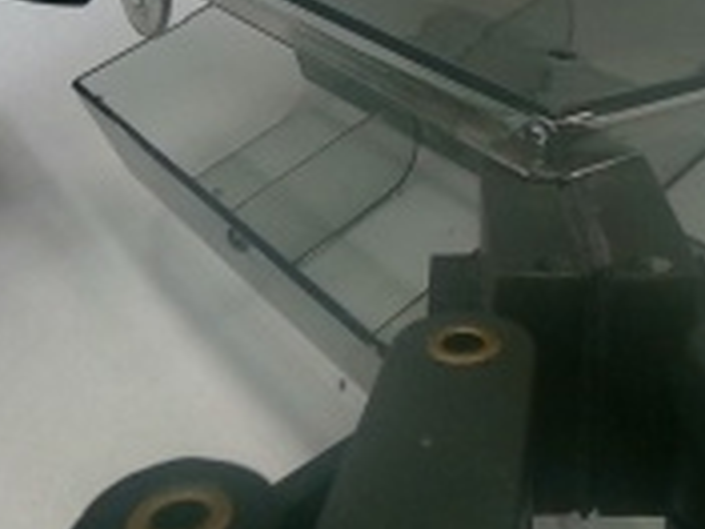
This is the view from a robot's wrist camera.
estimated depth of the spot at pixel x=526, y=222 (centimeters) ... 8.6
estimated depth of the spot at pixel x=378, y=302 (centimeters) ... 21.0
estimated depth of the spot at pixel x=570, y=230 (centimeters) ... 8.4
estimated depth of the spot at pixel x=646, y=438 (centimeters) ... 8.0
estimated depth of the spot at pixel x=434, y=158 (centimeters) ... 23.7
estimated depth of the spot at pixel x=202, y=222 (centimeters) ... 21.0
